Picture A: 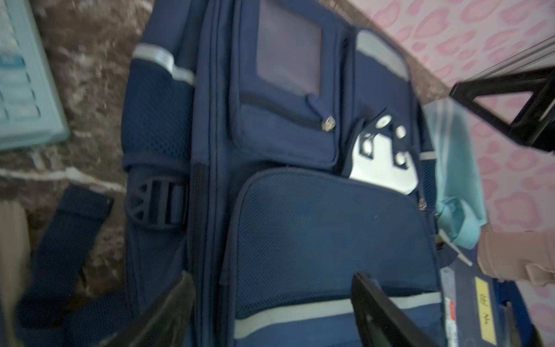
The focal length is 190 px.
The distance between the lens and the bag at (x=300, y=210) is fifteen centimetres.
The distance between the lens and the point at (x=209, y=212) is thirteen centimetres.
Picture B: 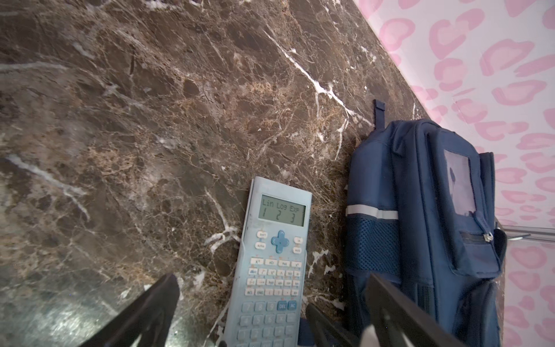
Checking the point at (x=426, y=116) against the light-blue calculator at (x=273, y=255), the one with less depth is the light-blue calculator at (x=273, y=255).
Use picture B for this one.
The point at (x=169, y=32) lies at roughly nineteen centimetres from the camera.
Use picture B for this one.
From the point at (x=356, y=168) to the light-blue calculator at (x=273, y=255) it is fifteen centimetres.
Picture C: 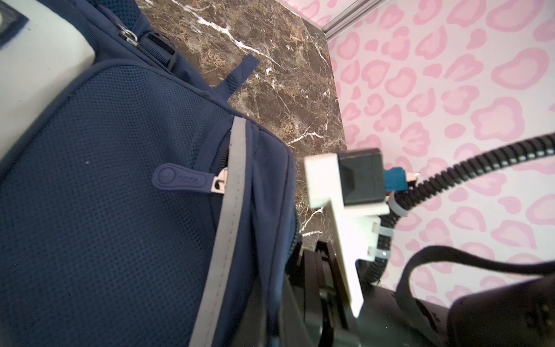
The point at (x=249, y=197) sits ten centimetres from the camera.
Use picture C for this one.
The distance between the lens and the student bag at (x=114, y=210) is eleven centimetres.
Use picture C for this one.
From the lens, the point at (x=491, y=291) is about ten centimetres away.
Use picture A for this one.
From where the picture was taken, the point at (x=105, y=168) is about fourteen centimetres away.
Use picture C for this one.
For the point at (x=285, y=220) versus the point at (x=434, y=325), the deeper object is the point at (x=434, y=325).
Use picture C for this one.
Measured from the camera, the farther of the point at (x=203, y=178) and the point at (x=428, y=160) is the point at (x=428, y=160).
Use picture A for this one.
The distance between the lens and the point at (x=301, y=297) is fourteen centimetres.
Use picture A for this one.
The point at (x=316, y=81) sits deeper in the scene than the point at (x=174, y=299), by twelve centimetres.
